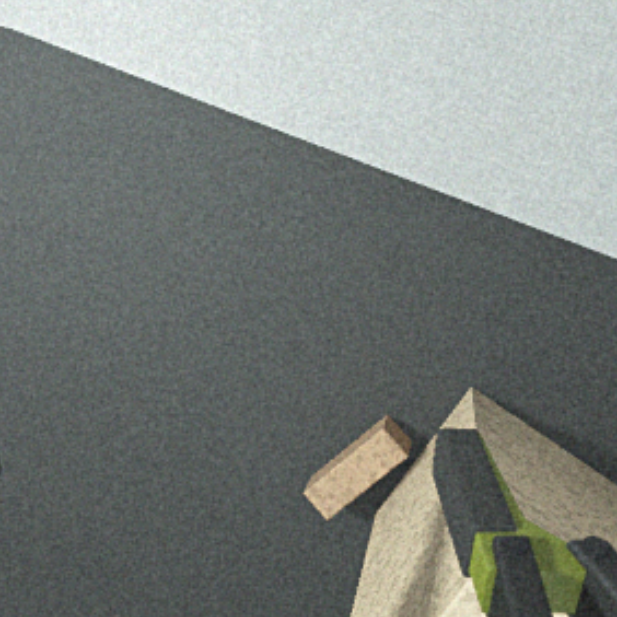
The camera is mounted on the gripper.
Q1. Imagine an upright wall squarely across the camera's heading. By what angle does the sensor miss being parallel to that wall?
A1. About 78°

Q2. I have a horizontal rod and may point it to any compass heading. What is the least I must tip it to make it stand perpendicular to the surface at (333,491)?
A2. About 89°

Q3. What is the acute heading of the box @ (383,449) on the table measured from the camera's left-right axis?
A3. About 42°

